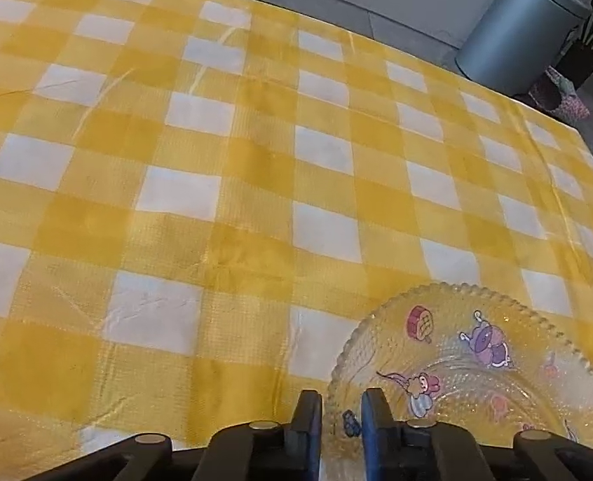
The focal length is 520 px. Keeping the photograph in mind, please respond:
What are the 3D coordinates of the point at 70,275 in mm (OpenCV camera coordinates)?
(-79, 11, 170)

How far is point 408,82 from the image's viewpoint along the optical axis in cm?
34.9

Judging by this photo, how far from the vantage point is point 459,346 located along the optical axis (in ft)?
0.627

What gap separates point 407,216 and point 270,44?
0.476 feet

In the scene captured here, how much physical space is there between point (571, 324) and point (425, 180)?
0.113 metres

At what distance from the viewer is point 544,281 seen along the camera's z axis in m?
0.265

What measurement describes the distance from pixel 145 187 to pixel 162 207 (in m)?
0.012

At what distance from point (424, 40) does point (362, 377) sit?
5.034 ft

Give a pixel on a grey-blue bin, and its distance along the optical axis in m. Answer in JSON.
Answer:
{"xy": [521, 27], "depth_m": 1.279}

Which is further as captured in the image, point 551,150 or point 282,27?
point 551,150

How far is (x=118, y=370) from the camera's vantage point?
0.156 metres

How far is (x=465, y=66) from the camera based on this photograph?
145.0 cm

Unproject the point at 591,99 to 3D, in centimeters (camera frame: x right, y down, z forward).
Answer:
(119.1, -60.4, 185.3)

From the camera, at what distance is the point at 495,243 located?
27.0cm

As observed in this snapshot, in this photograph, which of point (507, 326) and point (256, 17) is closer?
point (507, 326)

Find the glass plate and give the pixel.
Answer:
[485, 363]

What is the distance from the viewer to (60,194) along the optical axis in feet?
0.619

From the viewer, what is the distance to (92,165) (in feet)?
0.667

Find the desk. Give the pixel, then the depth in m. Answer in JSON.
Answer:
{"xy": [134, 159], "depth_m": 0.213}

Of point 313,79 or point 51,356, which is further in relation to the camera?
point 313,79
